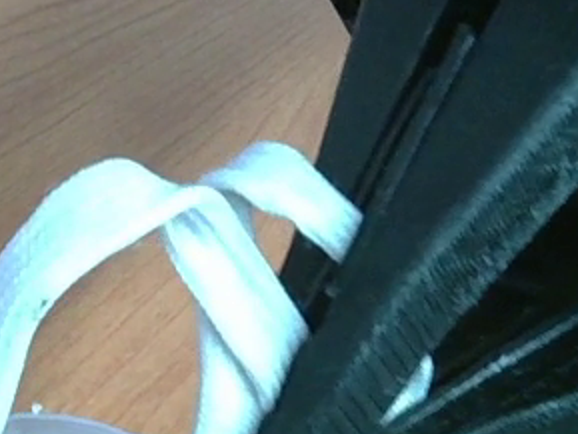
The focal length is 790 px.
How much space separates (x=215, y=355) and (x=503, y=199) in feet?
0.120

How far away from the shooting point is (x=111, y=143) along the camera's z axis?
0.270m

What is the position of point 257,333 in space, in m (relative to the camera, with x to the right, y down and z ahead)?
(-0.004, 0.014, 0.092)

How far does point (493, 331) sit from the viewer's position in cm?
11.4

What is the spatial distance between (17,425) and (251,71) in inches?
7.01

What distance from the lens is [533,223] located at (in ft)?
0.288

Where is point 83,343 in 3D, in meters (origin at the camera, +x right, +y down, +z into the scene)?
(-0.061, 0.037, 0.225)

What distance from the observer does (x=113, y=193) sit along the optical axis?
0.085 meters

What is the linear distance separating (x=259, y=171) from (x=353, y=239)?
0.045 feet

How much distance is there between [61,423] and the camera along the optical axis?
199mm

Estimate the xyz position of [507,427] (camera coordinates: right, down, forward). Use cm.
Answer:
(2.7, 2.6, 9.9)

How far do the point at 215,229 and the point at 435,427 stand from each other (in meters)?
0.038

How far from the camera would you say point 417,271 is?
0.086 meters

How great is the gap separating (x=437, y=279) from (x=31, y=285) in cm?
4.3

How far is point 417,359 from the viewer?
0.090 m

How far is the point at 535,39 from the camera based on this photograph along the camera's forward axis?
90 mm

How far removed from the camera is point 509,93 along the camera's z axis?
0.291 feet

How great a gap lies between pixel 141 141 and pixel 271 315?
0.636 feet
